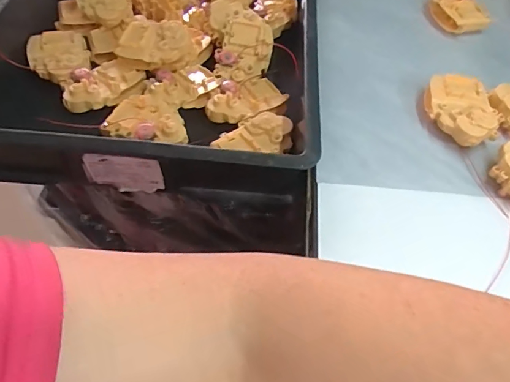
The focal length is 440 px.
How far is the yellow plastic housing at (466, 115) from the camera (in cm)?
50.4
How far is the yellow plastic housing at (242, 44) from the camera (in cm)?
61.5
